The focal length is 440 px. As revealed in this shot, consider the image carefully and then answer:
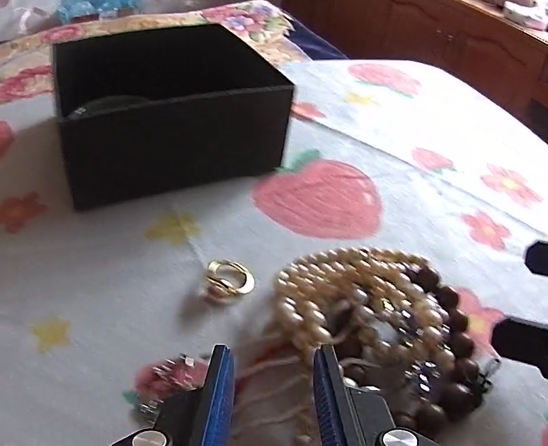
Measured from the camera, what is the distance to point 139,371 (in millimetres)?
157

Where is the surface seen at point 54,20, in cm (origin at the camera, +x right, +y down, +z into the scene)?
(-102.1, -95.9, 169.7)

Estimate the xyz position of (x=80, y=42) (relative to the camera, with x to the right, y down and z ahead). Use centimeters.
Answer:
(-13.5, -12.8, 26.6)

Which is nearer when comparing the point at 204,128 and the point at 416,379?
the point at 416,379

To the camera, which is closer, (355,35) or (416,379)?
(416,379)

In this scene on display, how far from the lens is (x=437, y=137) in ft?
1.091

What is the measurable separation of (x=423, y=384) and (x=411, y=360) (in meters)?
0.011

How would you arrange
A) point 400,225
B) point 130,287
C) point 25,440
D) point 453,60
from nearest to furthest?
point 25,440 < point 130,287 < point 400,225 < point 453,60

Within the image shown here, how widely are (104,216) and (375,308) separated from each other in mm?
145

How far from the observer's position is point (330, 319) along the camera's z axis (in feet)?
0.537

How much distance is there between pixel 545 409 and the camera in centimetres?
16.0

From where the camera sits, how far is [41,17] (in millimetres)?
1656

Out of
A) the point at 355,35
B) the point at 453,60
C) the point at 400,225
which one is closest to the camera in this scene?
the point at 400,225

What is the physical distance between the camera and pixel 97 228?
212 millimetres

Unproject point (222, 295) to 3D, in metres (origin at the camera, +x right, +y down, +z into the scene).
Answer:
(-0.022, 0.031, 0.187)

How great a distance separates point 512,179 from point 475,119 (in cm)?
9.8

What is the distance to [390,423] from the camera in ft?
0.268

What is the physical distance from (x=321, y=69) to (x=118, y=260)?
292mm

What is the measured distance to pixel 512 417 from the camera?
0.513 feet

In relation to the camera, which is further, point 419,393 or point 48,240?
point 48,240

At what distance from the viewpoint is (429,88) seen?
0.415 meters

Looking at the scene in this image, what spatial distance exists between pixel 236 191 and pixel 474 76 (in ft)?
4.546

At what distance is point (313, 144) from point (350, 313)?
0.157 meters
